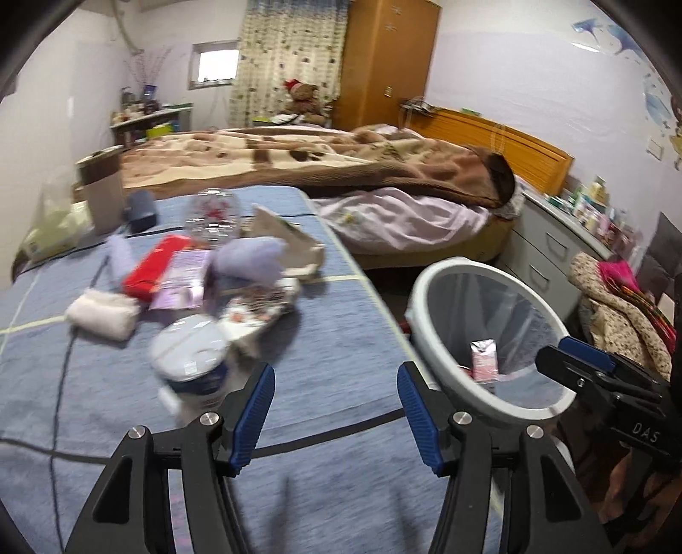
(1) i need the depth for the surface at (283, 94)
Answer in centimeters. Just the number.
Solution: 196
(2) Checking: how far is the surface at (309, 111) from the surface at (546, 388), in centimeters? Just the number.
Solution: 267
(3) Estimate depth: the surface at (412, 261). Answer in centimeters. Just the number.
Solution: 78
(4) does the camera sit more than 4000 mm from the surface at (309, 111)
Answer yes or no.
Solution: no
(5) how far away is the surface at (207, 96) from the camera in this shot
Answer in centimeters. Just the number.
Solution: 175
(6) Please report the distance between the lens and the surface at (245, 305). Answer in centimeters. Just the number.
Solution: 20
